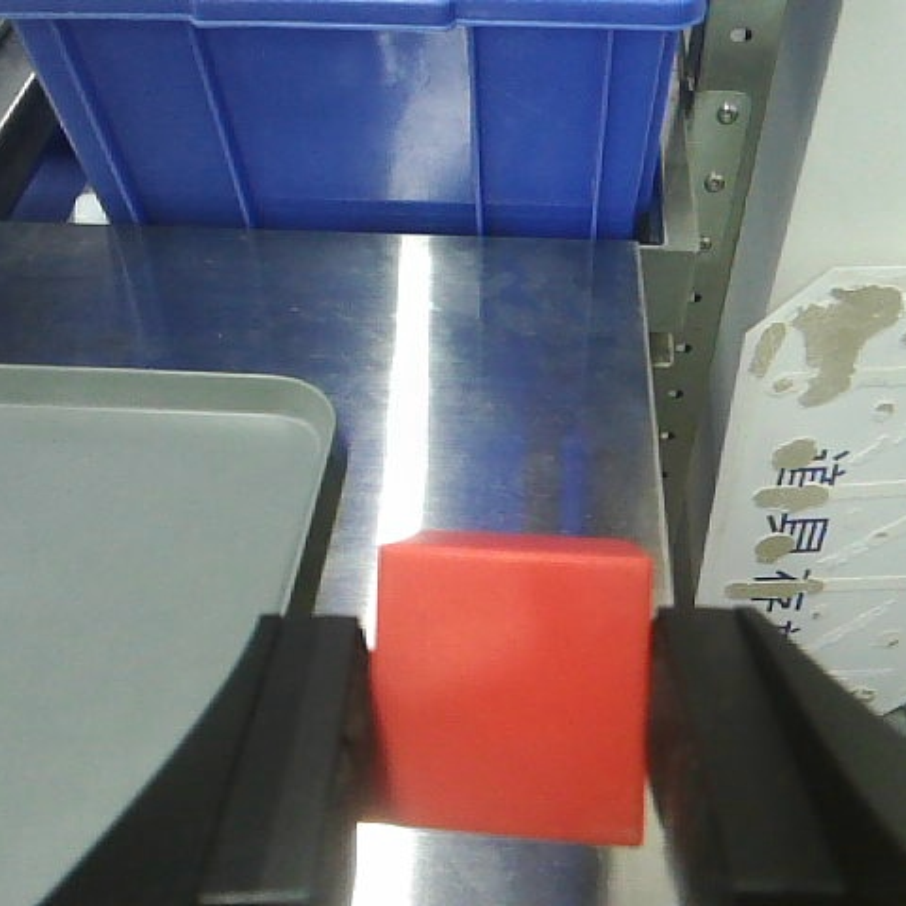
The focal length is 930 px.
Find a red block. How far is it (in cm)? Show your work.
Pixel: (512, 637)
Edges: (503, 834), (514, 537)
Apparent span = sqrt((514 - 503)**2 + (834 - 537)**2) = 297 px
Actual span ~ 3.4 cm
Depth = focal length * actual span / apparent span = 930 * 3.4 / 297 = 10.6 cm
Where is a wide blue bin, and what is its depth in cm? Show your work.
Pixel: (495, 117)
Edges: (61, 118), (661, 118)
Apparent span = 661 - 61 = 600 px
Actual span ~ 32.1 cm
Depth = focal length * actual span / apparent span = 930 * 32.1 / 600 = 49.8 cm
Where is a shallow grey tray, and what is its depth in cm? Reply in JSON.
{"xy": [104, 523], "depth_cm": 37.2}
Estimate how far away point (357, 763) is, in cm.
10.1
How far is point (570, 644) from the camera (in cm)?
10.8
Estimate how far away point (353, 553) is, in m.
0.371
